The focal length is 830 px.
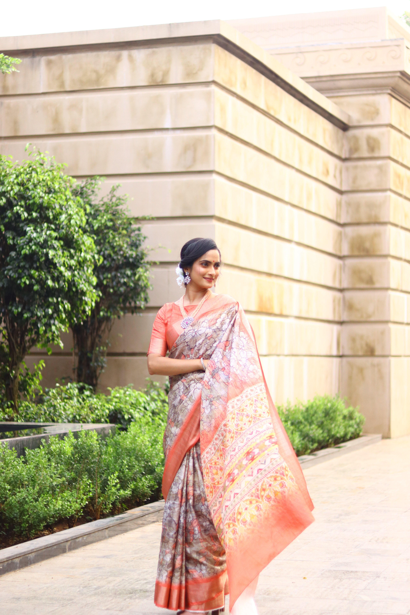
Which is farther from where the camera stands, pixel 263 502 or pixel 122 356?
pixel 122 356

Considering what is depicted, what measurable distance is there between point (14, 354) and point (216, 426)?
5869mm

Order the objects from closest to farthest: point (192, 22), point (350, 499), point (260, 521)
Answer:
point (260, 521) → point (350, 499) → point (192, 22)

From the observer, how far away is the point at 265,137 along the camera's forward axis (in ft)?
40.0

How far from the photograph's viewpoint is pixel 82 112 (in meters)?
11.2

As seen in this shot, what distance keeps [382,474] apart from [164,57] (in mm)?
6079

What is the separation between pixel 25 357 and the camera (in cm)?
1131

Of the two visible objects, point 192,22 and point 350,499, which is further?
point 192,22

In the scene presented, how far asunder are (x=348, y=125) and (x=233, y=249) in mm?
5204

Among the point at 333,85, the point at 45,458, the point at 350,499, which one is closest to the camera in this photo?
the point at 45,458

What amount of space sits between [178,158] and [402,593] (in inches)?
280

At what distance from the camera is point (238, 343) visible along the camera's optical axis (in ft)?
14.3

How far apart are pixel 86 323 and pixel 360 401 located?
6276 millimetres

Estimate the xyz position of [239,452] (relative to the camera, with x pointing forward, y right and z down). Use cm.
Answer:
(418, 18, 73)

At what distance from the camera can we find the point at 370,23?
15.3 m

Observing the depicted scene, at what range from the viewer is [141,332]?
1099 centimetres

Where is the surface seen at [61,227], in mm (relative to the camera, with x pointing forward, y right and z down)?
(9164, -1595, -884)

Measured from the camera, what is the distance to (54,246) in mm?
8977

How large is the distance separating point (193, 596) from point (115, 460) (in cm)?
330

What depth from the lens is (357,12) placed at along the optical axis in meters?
15.3

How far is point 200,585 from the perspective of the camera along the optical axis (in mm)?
4199

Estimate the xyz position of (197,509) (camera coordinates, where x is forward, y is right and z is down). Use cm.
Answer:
(426, -4, 104)
